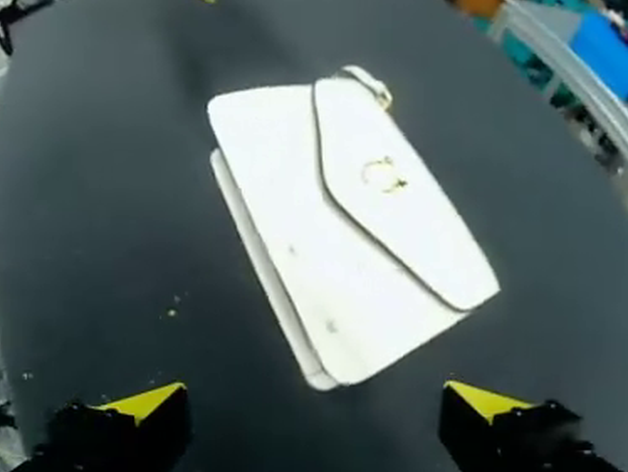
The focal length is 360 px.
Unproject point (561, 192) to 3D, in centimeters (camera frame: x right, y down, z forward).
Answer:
(27.7, -5.3, 32.8)

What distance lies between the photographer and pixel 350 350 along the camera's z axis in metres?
0.167

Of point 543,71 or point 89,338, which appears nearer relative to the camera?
point 89,338

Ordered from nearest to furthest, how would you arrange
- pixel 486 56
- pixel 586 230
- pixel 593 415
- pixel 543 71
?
pixel 593 415, pixel 586 230, pixel 486 56, pixel 543 71

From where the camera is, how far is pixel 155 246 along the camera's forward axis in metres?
0.232

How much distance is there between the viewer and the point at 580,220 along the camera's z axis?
315 millimetres

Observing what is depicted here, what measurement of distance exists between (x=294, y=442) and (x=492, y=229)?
23.4 cm

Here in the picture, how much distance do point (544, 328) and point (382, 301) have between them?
0.178m

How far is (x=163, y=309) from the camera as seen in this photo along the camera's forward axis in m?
0.213

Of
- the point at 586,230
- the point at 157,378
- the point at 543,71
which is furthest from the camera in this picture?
the point at 543,71

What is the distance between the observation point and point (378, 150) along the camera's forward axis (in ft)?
0.756

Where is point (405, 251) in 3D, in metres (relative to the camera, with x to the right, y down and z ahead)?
(0.052, 0.008, 0.197)

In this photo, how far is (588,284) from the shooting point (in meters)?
0.278

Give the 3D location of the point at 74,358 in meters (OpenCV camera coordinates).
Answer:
(-0.158, 0.078, 0.186)

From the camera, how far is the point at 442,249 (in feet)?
0.668

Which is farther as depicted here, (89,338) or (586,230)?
(586,230)

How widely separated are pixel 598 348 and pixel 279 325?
30.0cm

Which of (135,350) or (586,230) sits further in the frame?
(586,230)

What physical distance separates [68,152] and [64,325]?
0.159 meters

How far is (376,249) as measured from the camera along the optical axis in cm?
19.6

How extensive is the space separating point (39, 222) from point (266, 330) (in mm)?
204

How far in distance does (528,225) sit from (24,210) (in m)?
0.450

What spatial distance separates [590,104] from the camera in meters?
0.612
